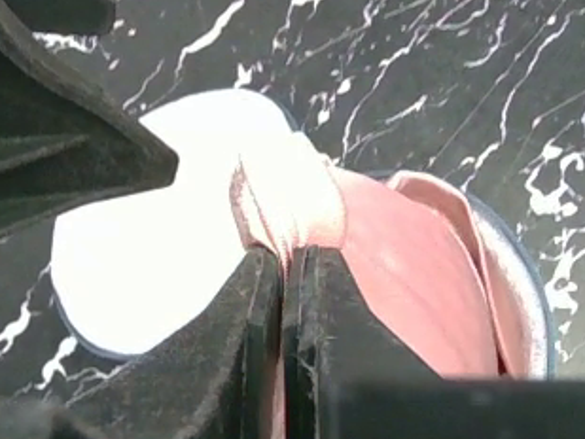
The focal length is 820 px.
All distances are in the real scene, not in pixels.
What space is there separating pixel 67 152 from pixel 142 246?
0.797 ft

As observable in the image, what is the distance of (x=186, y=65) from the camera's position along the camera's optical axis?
505 mm

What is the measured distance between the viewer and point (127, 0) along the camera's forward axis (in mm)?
526

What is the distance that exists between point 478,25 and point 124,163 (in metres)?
0.308

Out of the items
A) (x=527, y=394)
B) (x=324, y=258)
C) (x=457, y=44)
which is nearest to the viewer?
(x=527, y=394)

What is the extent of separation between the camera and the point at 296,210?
152 millimetres

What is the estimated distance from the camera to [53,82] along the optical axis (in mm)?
196

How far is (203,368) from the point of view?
0.293 feet

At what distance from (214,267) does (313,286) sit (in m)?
0.318

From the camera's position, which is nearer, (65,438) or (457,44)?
(65,438)

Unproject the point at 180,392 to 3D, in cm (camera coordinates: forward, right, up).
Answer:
(8.1, -1.1, -1.7)

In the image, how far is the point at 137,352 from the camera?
16.78 inches

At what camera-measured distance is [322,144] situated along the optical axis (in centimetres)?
47.4

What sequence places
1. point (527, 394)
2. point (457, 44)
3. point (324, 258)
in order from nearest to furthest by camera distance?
point (527, 394)
point (324, 258)
point (457, 44)

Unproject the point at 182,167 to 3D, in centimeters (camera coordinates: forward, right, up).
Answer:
(47.8, -6.3, 3.1)

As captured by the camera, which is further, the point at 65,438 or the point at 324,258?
the point at 324,258

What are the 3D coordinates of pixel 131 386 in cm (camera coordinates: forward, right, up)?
(8.3, -1.6, -1.7)

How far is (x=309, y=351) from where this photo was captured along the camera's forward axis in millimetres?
97

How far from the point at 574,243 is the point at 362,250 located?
29.3 cm

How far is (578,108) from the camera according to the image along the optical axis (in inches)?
17.75

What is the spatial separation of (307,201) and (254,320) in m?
0.049

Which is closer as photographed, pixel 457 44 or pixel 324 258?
pixel 324 258
